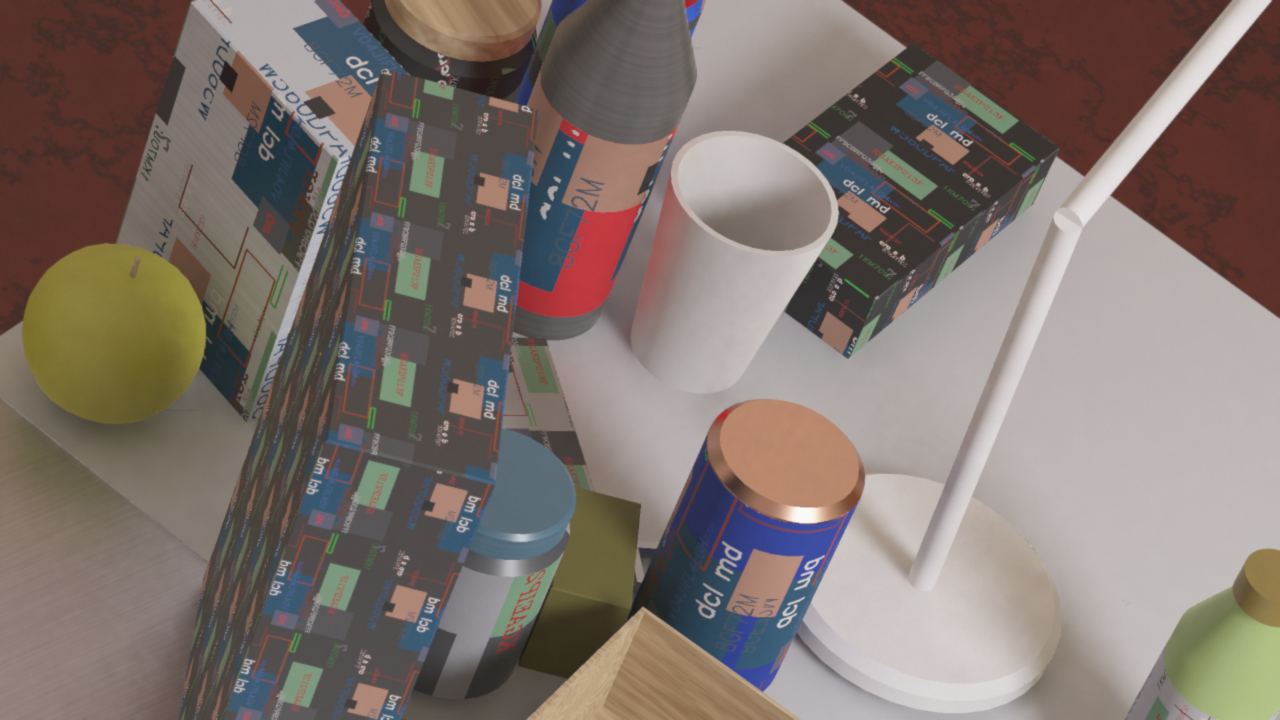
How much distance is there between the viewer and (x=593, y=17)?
210.5 cm

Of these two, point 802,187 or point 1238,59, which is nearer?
point 802,187

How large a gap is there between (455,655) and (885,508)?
23.9 centimetres

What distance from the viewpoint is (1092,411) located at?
7.459 ft

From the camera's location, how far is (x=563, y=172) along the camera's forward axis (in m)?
2.14

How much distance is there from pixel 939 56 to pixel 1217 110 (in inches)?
8.61

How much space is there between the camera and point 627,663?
6.694 ft

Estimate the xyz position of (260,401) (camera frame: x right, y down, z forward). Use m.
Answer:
(-0.157, 0.017, 2.109)

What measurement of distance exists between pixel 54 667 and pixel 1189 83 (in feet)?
1.63

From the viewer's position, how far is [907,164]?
2.29 meters

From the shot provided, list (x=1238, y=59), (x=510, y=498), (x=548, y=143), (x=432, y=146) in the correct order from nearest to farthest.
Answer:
(x=432, y=146) < (x=510, y=498) < (x=548, y=143) < (x=1238, y=59)

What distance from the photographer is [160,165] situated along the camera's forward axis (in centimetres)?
210.3

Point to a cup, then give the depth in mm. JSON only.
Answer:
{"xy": [727, 256], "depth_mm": 2137}

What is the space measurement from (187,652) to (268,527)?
202 mm

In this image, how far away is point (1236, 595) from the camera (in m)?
2.02

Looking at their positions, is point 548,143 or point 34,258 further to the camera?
point 34,258

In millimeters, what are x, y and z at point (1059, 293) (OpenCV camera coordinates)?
(191, -30, 2322)

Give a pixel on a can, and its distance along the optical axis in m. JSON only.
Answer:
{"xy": [754, 533], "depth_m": 2.006}

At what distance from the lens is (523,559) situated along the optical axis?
198.7 centimetres
